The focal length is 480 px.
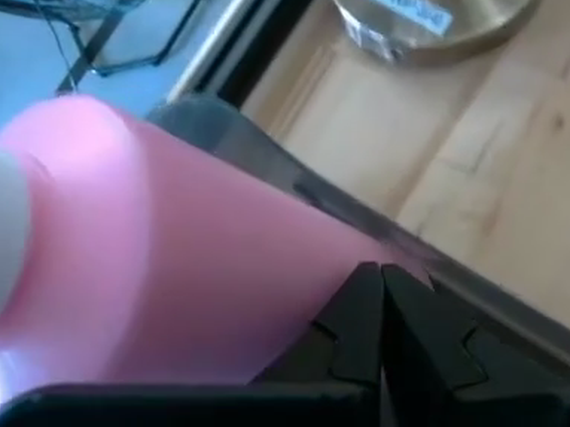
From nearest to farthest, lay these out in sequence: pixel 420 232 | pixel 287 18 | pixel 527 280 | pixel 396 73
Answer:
pixel 527 280 < pixel 420 232 < pixel 396 73 < pixel 287 18

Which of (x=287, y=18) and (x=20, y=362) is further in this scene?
(x=287, y=18)

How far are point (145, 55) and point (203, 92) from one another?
140.9 centimetres

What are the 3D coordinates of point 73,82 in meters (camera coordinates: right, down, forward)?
(-0.676, -0.423, 1.624)

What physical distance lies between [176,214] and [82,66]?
174.7cm

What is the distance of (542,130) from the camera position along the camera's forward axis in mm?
173

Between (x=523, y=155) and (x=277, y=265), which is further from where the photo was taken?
(x=523, y=155)

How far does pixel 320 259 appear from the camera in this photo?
0.095 m

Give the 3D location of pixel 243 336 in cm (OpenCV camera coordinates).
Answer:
(-0.7, 2.1, 8.3)

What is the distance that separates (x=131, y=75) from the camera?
4.992ft

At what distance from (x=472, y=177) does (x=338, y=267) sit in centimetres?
10.4

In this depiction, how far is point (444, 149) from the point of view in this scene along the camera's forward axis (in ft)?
0.617

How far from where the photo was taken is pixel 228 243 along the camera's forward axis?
0.077m

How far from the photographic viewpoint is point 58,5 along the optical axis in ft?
4.433

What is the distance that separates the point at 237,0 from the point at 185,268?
199mm

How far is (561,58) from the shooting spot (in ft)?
0.579

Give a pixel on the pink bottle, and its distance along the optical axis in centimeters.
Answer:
(140, 250), 6.7 centimeters

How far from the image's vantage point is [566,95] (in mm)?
173
